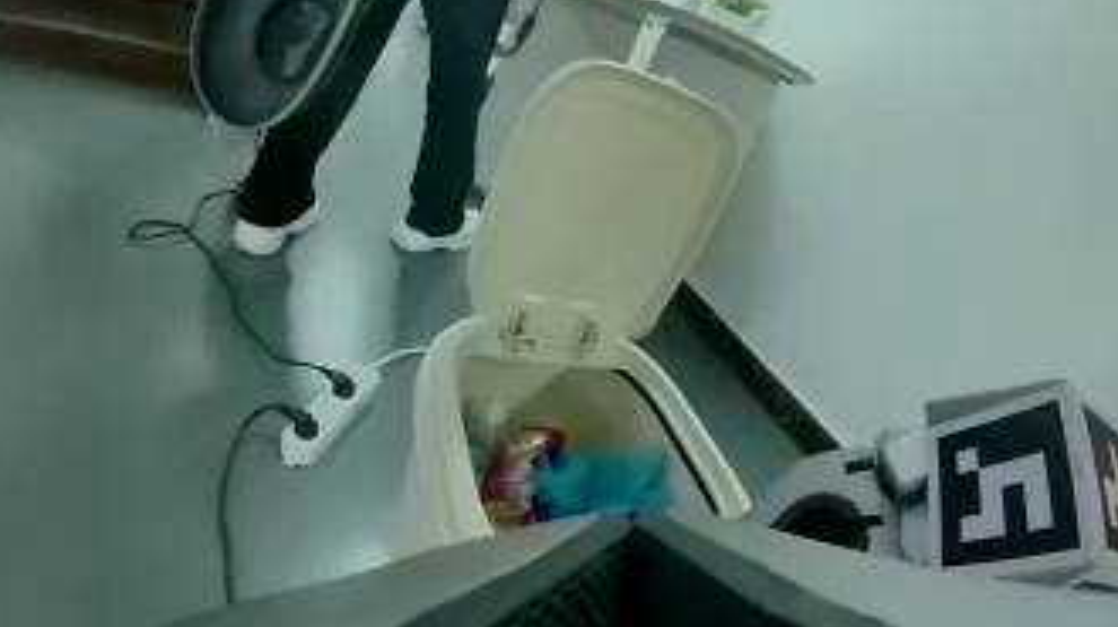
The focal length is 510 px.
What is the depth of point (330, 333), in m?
0.885
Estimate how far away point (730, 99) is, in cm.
108.4
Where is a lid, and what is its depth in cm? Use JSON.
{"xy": [614, 174], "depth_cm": 39.7}
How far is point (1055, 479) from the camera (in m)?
0.132
